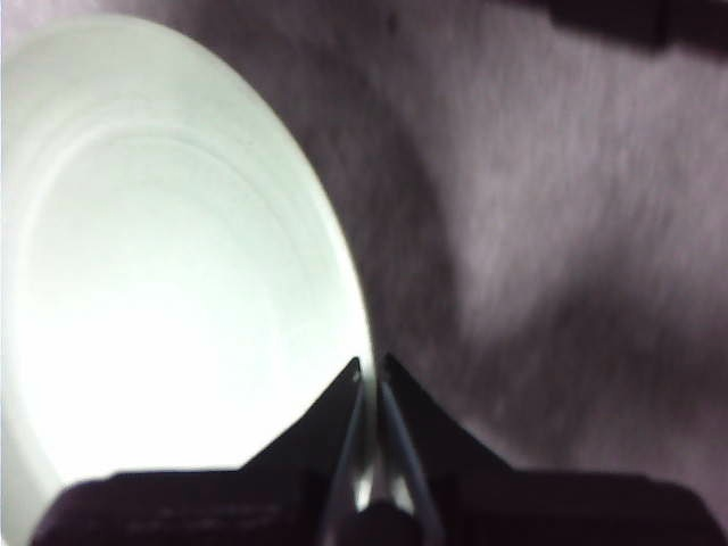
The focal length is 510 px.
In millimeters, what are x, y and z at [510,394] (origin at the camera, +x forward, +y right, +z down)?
(124, 33, 30)

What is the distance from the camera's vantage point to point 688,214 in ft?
0.343

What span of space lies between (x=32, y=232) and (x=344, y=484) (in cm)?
17.1

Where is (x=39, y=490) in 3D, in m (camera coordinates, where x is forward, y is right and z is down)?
(0.196, -0.128, 0.084)

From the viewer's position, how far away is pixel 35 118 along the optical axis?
17.4cm

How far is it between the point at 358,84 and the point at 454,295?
6.8 centimetres

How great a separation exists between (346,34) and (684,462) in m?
0.140

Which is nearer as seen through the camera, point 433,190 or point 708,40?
point 708,40

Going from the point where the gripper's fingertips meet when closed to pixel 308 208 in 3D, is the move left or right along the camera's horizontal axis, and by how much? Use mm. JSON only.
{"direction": "left", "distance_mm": 18}

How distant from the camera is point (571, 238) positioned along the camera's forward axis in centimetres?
11.7

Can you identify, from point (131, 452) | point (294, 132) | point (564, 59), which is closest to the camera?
point (564, 59)

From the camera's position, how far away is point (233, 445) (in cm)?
16.4

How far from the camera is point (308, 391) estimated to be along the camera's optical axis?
0.148 meters

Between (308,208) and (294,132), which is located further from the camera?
(294,132)

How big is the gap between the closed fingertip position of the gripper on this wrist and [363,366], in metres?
0.014

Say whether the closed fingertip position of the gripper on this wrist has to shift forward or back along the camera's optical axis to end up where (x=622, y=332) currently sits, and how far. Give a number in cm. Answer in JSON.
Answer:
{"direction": "back", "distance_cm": 2.3}

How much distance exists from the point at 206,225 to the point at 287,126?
4.1cm

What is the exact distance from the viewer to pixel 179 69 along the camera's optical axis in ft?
0.497

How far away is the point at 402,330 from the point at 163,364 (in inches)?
3.50

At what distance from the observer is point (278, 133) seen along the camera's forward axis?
0.145 m

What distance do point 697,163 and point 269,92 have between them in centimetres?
12.6

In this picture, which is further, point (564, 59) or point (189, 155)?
point (189, 155)

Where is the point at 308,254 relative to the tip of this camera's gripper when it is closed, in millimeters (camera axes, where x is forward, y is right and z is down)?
(11, -18, -31)

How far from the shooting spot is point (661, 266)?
10.7 cm

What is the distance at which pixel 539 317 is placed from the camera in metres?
0.121

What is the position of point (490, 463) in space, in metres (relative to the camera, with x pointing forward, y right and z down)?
(0.082, 0.019, 0.031)

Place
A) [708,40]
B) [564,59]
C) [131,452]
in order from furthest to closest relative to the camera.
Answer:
[131,452] > [564,59] > [708,40]
